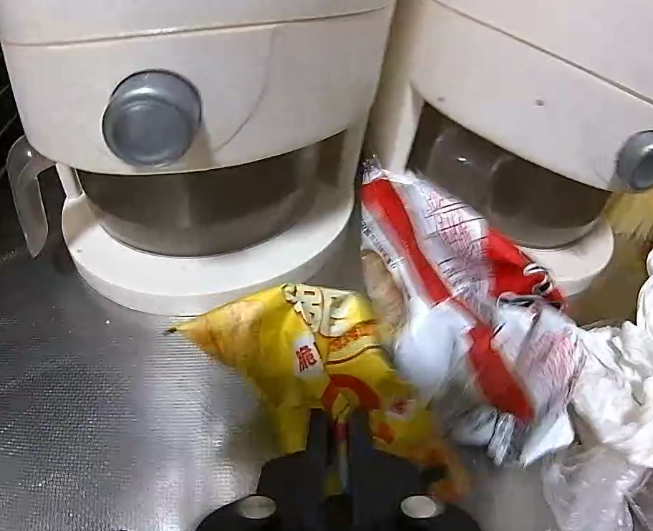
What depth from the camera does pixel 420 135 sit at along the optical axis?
0.650ft

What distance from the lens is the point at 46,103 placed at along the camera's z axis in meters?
0.108

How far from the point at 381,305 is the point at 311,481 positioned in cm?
7.0

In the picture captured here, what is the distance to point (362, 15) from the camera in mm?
123

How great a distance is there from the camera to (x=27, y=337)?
0.529 ft

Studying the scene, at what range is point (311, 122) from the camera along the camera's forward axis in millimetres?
139

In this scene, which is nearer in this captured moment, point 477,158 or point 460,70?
point 460,70

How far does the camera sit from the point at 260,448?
0.469ft

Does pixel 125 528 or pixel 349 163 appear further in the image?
pixel 349 163

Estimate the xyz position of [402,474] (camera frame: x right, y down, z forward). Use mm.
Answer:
(17, 46, 88)

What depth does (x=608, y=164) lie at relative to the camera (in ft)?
0.468

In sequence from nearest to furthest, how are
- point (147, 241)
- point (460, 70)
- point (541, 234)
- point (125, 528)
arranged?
point (125, 528) < point (460, 70) < point (147, 241) < point (541, 234)

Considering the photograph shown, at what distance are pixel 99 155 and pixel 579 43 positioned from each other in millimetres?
159

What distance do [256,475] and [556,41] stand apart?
18.2 centimetres

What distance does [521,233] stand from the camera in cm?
20.7

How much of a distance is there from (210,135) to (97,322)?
104 millimetres

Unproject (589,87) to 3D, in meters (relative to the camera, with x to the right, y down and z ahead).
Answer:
(0.092, -0.066, 0.127)

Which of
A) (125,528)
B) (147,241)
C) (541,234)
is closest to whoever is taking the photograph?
(125,528)

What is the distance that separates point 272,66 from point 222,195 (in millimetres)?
59

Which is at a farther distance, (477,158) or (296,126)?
(477,158)

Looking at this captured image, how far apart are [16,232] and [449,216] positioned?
0.734ft

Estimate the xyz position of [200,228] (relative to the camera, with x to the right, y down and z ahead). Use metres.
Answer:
(-0.051, -0.016, 0.173)

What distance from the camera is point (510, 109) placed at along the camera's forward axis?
0.149 m
